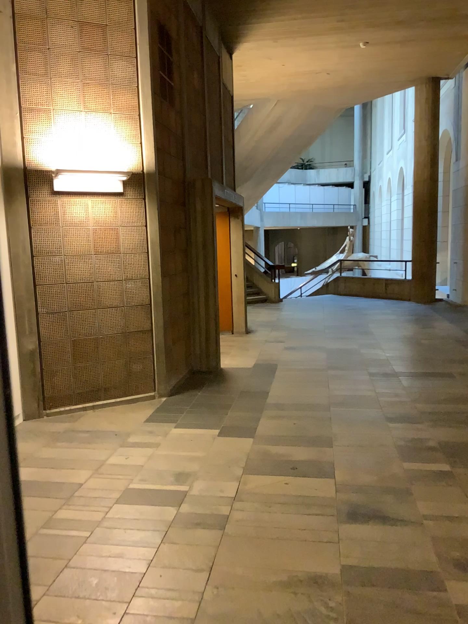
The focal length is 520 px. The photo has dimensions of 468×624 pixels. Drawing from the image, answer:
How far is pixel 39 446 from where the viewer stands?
4.04m

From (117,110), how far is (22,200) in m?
1.20

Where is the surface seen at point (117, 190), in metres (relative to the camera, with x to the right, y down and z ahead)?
(-1.07, -1.06, 4.78)

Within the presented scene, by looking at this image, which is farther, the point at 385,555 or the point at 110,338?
the point at 110,338

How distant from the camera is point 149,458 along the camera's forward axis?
3.73 metres

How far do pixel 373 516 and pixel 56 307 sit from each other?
317cm

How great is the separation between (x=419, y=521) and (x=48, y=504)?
7.03ft

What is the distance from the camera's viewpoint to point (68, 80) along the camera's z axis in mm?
4508

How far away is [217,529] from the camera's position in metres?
2.79

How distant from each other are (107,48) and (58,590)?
4261 millimetres

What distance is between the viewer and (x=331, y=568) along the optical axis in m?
2.43

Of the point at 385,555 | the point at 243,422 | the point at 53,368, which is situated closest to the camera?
the point at 385,555

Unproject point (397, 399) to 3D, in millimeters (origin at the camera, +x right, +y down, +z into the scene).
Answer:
(1505, 866, 4754)

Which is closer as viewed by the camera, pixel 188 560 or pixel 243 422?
pixel 188 560

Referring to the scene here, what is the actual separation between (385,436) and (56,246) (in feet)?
10.5

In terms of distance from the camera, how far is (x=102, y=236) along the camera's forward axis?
4781 millimetres

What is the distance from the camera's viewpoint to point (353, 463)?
3.53 meters

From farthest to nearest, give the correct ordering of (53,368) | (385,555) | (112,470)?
(53,368) > (112,470) > (385,555)

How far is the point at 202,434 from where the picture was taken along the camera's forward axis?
13.7 ft

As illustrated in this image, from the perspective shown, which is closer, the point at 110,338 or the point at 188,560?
the point at 188,560

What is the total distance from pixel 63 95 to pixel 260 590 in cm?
411

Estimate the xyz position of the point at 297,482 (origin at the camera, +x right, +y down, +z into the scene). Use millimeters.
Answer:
(406, 1120, 3277)

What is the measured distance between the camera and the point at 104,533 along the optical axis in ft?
9.14
